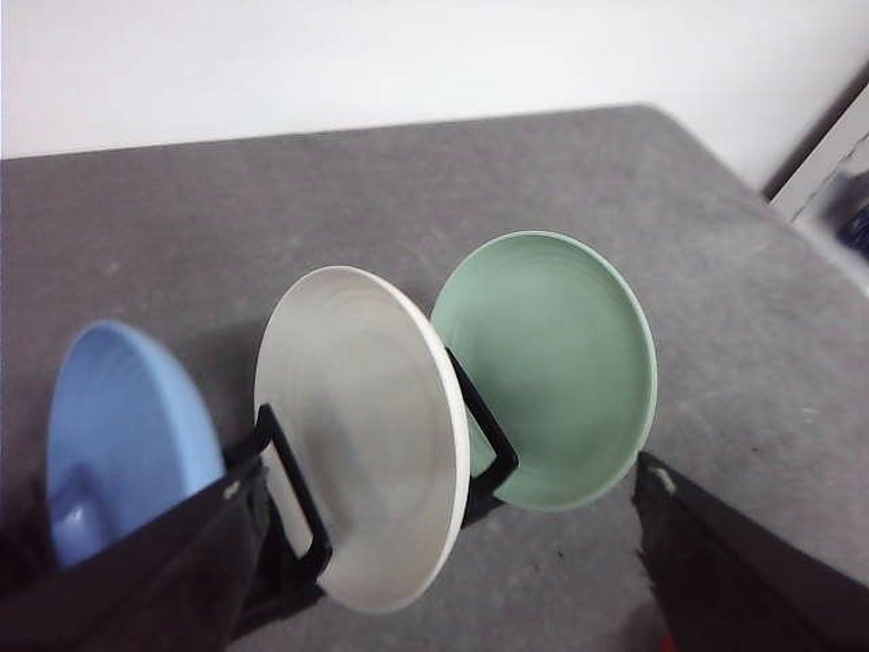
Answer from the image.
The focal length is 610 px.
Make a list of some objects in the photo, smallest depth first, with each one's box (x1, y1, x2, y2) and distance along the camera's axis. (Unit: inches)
blue plate: [48, 321, 224, 566], 14.0 in
white plate: [254, 266, 470, 613], 15.9 in
green plate: [432, 231, 657, 509], 18.2 in

